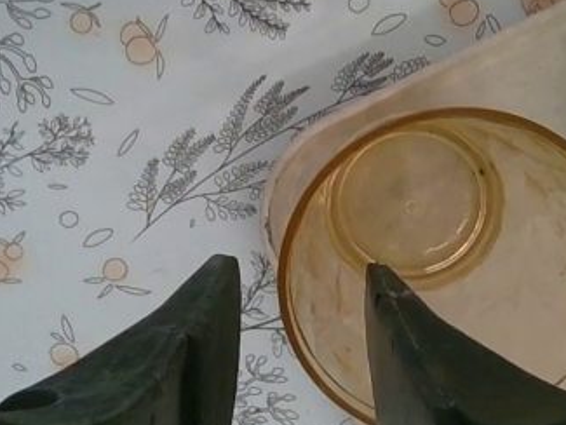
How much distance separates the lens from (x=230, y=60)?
213 mm

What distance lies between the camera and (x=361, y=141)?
0.21 m

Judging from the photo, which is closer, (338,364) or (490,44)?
(490,44)

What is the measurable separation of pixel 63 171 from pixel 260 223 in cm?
6.7

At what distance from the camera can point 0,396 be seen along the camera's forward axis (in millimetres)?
76

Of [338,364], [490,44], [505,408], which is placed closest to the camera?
[505,408]

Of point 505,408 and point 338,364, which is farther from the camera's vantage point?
point 338,364

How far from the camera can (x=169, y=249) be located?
0.752 ft

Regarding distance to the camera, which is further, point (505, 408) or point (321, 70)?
point (321, 70)

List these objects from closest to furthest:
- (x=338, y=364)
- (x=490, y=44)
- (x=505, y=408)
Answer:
(x=505, y=408) < (x=490, y=44) < (x=338, y=364)

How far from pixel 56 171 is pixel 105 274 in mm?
38

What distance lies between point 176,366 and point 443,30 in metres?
0.15

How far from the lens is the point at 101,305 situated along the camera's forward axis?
23.6 centimetres

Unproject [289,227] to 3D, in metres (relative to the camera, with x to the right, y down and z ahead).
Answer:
(0.002, 0.004, 0.211)

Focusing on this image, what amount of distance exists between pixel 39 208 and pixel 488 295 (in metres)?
0.15

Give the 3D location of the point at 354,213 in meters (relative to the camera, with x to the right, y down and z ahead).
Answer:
(0.023, 0.000, 0.216)

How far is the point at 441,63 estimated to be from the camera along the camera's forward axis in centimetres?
20.1

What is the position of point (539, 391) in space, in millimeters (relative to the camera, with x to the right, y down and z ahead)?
(30, 21, 79)

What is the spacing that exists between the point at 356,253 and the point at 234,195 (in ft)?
0.14

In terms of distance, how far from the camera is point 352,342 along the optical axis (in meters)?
0.22

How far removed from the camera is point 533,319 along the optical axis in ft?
0.72

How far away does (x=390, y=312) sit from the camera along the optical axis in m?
0.12

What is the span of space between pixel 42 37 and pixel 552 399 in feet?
0.62
